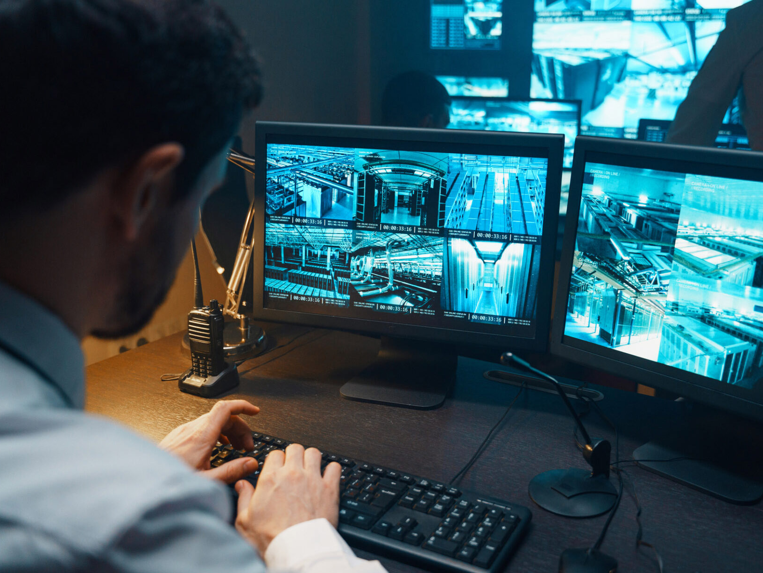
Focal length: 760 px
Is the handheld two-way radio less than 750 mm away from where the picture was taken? no
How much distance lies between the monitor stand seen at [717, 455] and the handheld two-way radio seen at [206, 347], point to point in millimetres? 785 mm
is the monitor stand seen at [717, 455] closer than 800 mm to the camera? no
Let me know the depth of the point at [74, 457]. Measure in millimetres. 582 mm
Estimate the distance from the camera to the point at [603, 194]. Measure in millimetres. 1072 mm
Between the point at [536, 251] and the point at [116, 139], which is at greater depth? the point at [536, 251]
